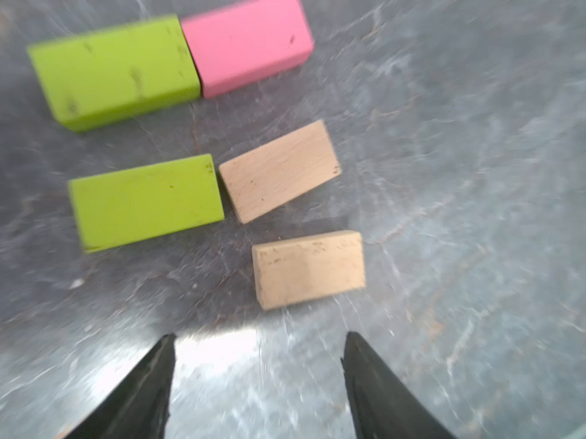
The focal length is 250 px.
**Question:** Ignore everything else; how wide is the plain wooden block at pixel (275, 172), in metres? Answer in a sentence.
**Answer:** I'd say 0.029 metres.

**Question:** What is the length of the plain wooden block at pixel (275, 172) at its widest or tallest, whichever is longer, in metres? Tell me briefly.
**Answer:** 0.059 metres end to end.

